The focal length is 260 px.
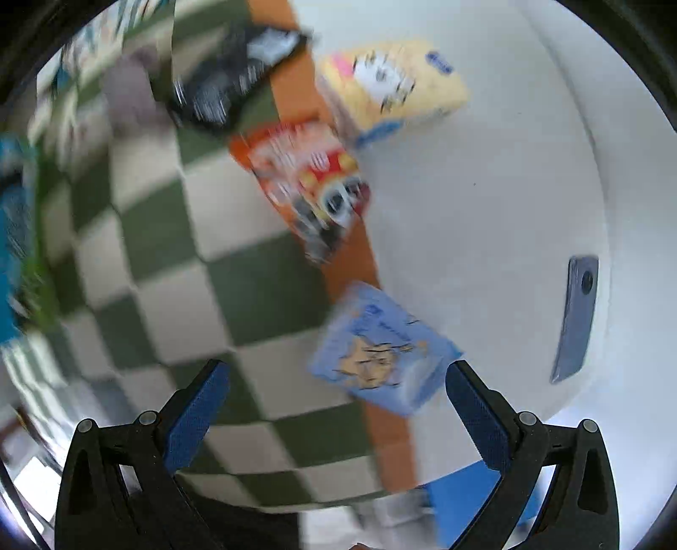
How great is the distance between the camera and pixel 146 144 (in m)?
0.158

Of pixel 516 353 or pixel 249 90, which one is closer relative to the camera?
pixel 249 90

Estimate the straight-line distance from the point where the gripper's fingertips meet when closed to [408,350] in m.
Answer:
0.055

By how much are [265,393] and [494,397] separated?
7.21 inches

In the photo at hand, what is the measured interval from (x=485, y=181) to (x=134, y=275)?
1.021 feet

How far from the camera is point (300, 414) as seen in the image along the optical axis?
21.1 centimetres

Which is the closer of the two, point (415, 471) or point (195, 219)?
point (195, 219)

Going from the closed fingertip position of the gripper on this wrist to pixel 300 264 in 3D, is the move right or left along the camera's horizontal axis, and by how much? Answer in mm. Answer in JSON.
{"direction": "left", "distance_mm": 27}

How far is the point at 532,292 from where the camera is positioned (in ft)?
0.656

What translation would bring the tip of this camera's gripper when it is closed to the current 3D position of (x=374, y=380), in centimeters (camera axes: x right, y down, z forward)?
(2.3, 2.4, 3.2)

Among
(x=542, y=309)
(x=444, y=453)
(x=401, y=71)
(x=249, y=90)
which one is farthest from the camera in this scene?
(x=444, y=453)

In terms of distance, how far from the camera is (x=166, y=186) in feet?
0.551

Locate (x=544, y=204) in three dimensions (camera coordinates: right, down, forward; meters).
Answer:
(0.201, -0.080, 0.184)

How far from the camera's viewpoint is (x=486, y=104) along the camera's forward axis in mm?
164

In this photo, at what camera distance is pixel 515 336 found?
20.8 centimetres

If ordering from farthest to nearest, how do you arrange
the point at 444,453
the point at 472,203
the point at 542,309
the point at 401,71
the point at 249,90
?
the point at 444,453, the point at 542,309, the point at 472,203, the point at 249,90, the point at 401,71

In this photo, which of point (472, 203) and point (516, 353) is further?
point (516, 353)

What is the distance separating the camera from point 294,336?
0.196m

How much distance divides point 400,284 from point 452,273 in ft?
0.147

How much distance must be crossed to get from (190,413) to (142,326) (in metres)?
0.175

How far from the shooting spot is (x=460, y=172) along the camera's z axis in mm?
177

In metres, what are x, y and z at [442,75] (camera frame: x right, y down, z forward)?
(0.073, -0.144, 0.124)

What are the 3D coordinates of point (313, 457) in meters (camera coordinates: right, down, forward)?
(-0.024, 0.173, 0.222)

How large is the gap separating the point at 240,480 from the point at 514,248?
0.377 metres

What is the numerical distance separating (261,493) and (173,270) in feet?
0.898

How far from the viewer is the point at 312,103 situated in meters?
0.162

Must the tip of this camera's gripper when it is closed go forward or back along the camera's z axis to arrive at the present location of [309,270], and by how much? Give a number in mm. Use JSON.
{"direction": "forward", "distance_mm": 58}
